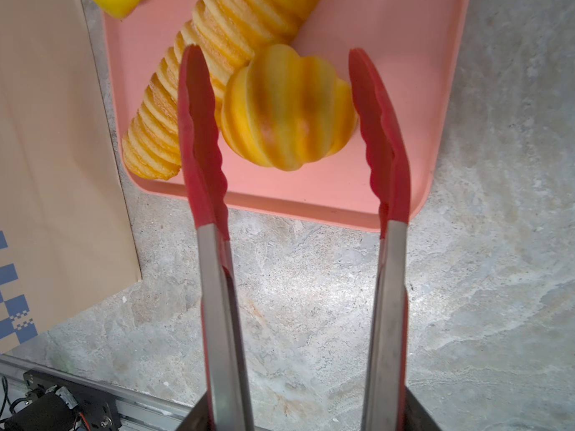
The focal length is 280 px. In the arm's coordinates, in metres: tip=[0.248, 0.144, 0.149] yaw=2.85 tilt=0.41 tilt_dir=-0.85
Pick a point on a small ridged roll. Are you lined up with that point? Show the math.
Small ridged roll: pixel (288, 113)
Going straight down, the gripper lands at: (371, 262)
Offset right in the picture ~ -0.045 m
Offset up in the picture ~ 0.097 m
Picture right, in the arm's axes = (cos(yaw), sin(yaw)) = (cos(2.85), sin(2.85)) = (-0.958, 0.287)
Picture up, in the arm's axes = (-sin(yaw), cos(yaw)) = (-0.287, -0.958)
Move = offset right * picture right + offset up * picture up = -0.045 * (-0.958, 0.287) + 0.097 * (-0.287, -0.958) = (0.015, -0.106) m
Target = tip + move = (0.248, 0.144) + (0.015, -0.106) = (0.263, 0.038) m
Length of the move = sqrt(0.015**2 + (-0.106)**2) = 0.107 m
Lined up (within 0.02 m)? 0.107 >= 0.02, so no
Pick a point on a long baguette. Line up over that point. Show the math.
Long baguette: pixel (231, 44)
Going straight down, the gripper lands at: (371, 262)
Offset right in the picture ~ -0.091 m
Offset up in the picture ~ 0.140 m
Picture right, in the arm's axes = (cos(yaw), sin(yaw)) = (cos(2.85), sin(2.85)) = (-0.958, 0.287)
Picture up, in the arm's axes = (-sin(yaw), cos(yaw)) = (-0.287, -0.958)
Move = offset right * picture right + offset up * picture up = -0.091 * (-0.958, 0.287) + 0.140 * (-0.287, -0.958) = (0.047, -0.160) m
Target = tip + move = (0.248, 0.144) + (0.047, -0.160) = (0.295, -0.016) m
Length of the move = sqrt(0.047**2 + (-0.160)**2) = 0.167 m
Lined up already (within 0.02 m)? 0.167 >= 0.02, so no
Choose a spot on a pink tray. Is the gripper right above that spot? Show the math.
Pink tray: pixel (388, 23)
Going straight down, the gripper lands at: (371, 262)
Offset right in the picture ~ 0.003 m
Offset up in the picture ~ 0.149 m
Picture right, in the arm's axes = (cos(yaw), sin(yaw)) = (cos(2.85), sin(2.85)) = (-0.958, 0.287)
Picture up, in the arm's axes = (-sin(yaw), cos(yaw)) = (-0.287, -0.958)
Move = offset right * picture right + offset up * picture up = 0.003 * (-0.958, 0.287) + 0.149 * (-0.287, -0.958) = (-0.046, -0.142) m
Target = tip + move = (0.248, 0.144) + (-0.046, -0.142) = (0.202, 0.002) m
Length of the move = sqrt((-0.046)**2 + (-0.142)**2) = 0.149 m
Lined up (within 0.02 m)? 0.149 >= 0.02, so no
